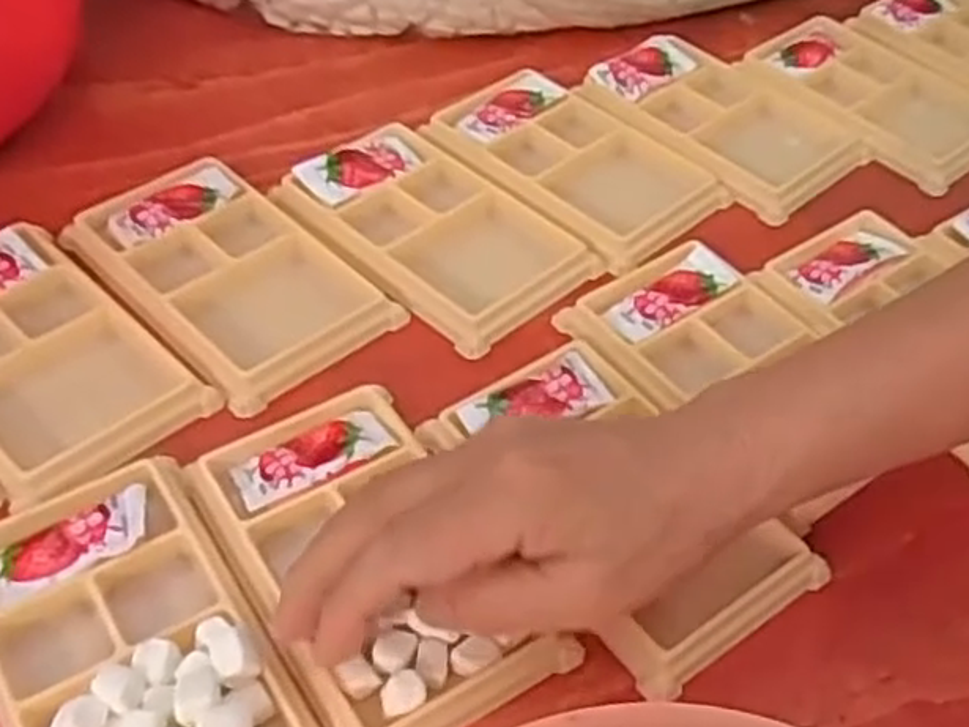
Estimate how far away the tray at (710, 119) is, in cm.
53.1
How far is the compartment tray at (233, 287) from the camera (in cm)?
44.1
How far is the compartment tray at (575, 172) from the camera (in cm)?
50.4
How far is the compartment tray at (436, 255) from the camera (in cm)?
46.7
